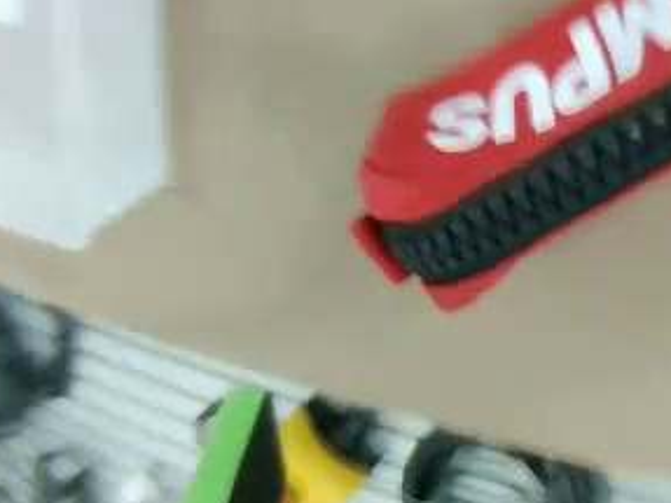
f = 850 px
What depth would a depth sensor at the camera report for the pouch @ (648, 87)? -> The depth is 21.8 cm.
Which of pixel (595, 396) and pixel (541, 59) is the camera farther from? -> The more distant is pixel (595, 396).
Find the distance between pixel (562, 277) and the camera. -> Looks like 35.7 cm.
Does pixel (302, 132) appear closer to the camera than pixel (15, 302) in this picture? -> Yes.
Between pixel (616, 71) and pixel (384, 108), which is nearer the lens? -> Pixel (616, 71), I think.
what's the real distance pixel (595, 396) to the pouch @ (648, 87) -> Straight line: 19.2 cm.
